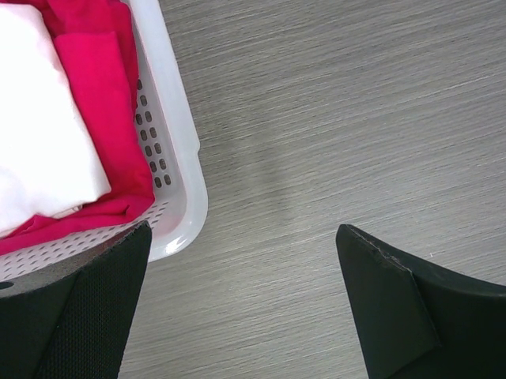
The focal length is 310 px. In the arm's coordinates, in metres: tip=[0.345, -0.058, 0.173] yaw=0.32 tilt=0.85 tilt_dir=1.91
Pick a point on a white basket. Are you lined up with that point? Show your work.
White basket: at (178, 140)
Going straight down, the gripper lands at: (252, 205)
Gap right in the picture ~ -0.045 m
Gap up in the picture ~ 0.050 m
Picture right, in the arm's axes = (cos(yaw), sin(yaw)) = (cos(0.32), sin(0.32)) = (0.949, 0.315)
Picture up, in the arm's axes = (-sin(yaw), cos(yaw)) = (-0.315, 0.949)
Move = gap right * picture right + gap up * picture up = -0.045 * (0.949, 0.315) + 0.050 * (-0.315, 0.949) = (-0.058, 0.033) m
Goal = tip + move = (0.345, -0.058) + (-0.058, 0.033) = (0.287, -0.025) m
Length of the move = sqrt((-0.058)**2 + 0.033**2) = 0.067 m
Lined up (within 0.02 m)? 0.067 >= 0.02, so no
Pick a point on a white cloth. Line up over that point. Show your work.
White cloth: at (51, 170)
Going straight down, the gripper lands at: (252, 205)
Gap right in the picture ~ -0.159 m
Gap up in the picture ~ 0.033 m
Picture right, in the arm's axes = (cos(yaw), sin(yaw)) = (cos(0.32), sin(0.32)) = (0.949, 0.315)
Picture up, in the arm's axes = (-sin(yaw), cos(yaw)) = (-0.315, 0.949)
Move = gap right * picture right + gap up * picture up = -0.159 * (0.949, 0.315) + 0.033 * (-0.315, 0.949) = (-0.161, -0.019) m
Goal = tip + move = (0.345, -0.058) + (-0.161, -0.019) = (0.184, -0.077) m
Length of the move = sqrt((-0.161)**2 + (-0.019)**2) = 0.162 m
Lined up before the move (within 0.02 m)? 0.162 >= 0.02, so no
